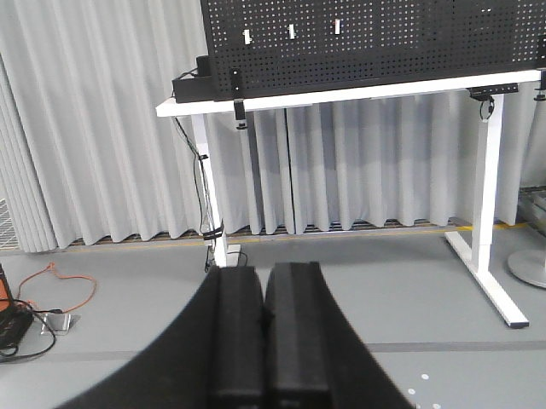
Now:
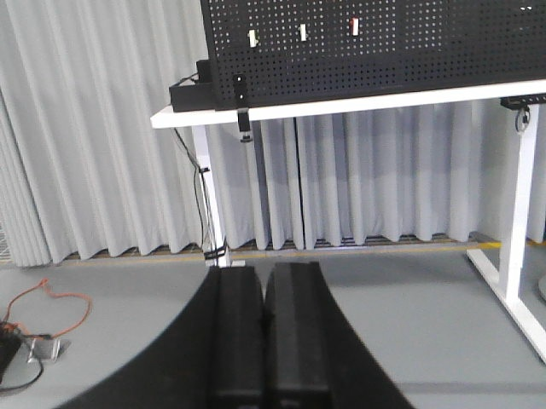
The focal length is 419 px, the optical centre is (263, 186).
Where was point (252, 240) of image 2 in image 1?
[247, 226]
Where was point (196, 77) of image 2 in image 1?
[196, 72]
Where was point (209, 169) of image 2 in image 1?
[208, 157]
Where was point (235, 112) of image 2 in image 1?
[232, 102]
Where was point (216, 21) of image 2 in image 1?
[214, 21]
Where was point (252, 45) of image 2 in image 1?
[247, 43]
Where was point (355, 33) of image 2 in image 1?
[337, 32]
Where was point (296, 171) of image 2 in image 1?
[287, 160]
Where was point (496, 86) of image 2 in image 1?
[462, 79]
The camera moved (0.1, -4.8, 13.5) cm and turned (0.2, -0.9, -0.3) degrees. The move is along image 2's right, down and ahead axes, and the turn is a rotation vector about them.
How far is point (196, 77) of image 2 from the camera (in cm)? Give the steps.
Match in image 1: (196, 72)
Lens distortion: small
With the camera's turn undone = (196, 72) rotated by (-0.2, 0.9, 0.3) degrees = (203, 74)
Shift in x = 203 - 196 = 7 px, too small to triangulate
Estimated depth ~ 130.3 cm
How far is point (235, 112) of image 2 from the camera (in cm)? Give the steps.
Match in image 1: (232, 102)
Lens distortion: small
With the camera's turn undone = (232, 102) rotated by (-0.2, 0.9, 0.3) degrees = (239, 103)
Shift in y = 103 - 112 = -9 px, too small to triangulate
Estimated depth ~ 109.7 cm
